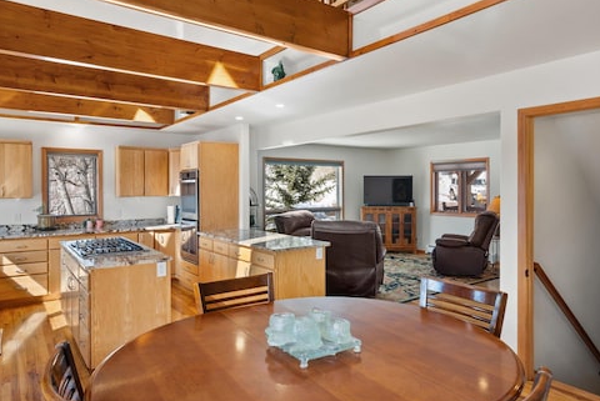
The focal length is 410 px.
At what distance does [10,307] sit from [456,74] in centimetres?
565

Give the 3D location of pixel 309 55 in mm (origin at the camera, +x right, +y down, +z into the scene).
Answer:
(73, -1149, 3301)

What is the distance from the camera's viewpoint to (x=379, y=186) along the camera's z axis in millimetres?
9615

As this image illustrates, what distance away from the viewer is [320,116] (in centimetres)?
507

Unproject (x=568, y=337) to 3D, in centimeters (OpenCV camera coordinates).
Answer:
(249, 128, 376)

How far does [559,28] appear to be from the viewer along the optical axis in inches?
91.1

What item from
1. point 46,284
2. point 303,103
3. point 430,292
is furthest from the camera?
point 46,284

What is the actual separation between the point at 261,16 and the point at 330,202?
7.26 meters

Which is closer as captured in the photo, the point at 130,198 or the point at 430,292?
the point at 430,292

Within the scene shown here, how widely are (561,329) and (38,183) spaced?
6.60 m

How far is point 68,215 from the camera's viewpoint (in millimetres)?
5988

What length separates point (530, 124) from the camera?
306 cm

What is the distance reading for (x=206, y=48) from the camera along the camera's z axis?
3457 mm

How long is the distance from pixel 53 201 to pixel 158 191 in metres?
1.48

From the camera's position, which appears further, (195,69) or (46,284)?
(46,284)

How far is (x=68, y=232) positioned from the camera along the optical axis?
17.7 feet

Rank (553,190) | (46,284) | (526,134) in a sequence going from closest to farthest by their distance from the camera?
(526,134) < (553,190) < (46,284)

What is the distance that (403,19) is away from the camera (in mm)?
2525

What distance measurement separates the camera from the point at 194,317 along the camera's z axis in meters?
2.00

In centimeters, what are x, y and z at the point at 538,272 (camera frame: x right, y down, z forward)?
(200, 61, 342)

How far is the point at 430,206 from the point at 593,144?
5732mm

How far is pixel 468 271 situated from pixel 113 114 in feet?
19.5

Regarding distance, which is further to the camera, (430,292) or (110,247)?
(110,247)
